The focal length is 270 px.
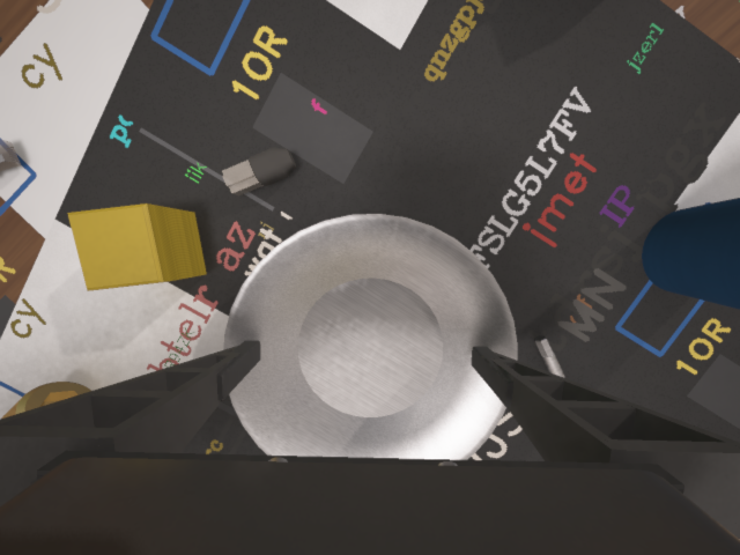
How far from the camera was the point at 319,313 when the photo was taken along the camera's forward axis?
0.145m

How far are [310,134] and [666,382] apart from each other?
0.809ft

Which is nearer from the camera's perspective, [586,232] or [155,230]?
[155,230]

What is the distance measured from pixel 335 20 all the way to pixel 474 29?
2.71 inches

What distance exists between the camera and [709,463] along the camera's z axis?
59 millimetres

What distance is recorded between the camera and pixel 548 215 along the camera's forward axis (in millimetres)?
143

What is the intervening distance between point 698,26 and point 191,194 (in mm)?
273

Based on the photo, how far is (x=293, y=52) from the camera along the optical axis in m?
0.132

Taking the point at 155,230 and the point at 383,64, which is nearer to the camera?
the point at 155,230

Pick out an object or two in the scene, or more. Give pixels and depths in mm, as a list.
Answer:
- plate (369, 342): 147 mm
- plug (259, 170): 127 mm
- cube (137, 245): 111 mm

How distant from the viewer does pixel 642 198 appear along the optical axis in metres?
0.143

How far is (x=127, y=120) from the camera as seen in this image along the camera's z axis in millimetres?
136

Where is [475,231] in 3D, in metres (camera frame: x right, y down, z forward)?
(0.058, -0.025, 0.144)

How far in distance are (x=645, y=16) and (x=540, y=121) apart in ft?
0.227

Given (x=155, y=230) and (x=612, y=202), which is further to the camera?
(x=612, y=202)

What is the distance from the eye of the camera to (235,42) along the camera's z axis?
13.2cm

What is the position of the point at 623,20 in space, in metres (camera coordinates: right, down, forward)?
(0.126, -0.128, 0.132)

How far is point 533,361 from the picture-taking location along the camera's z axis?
0.154 meters
